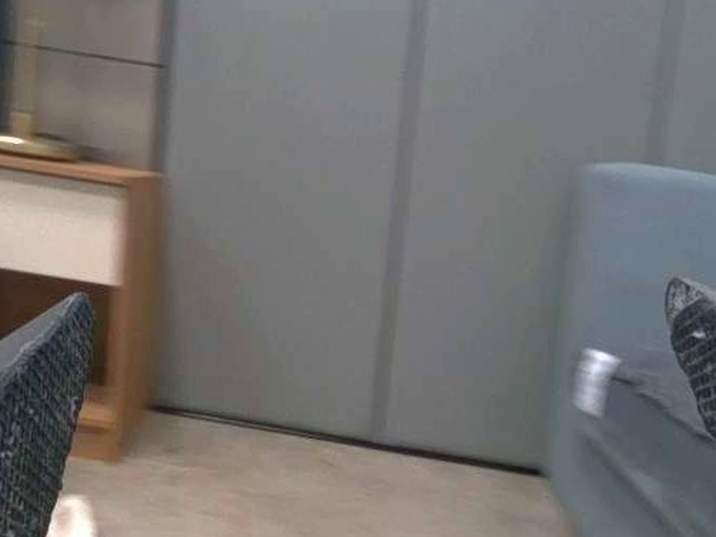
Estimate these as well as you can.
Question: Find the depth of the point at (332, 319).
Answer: 157.2 centimetres

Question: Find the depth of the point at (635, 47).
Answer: 148.1 centimetres

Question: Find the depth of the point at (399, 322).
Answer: 156.5 centimetres

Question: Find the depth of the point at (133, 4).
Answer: 152.3 centimetres

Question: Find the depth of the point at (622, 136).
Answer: 149.9 centimetres

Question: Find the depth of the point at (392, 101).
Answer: 149.3 centimetres

